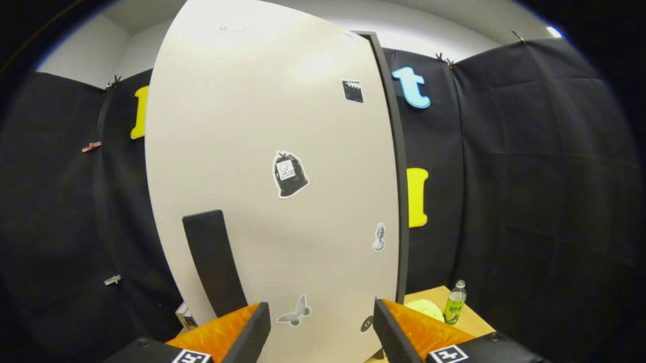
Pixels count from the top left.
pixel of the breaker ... not visible
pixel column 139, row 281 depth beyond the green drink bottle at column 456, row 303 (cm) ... 15.7
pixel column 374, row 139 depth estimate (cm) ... 32.2
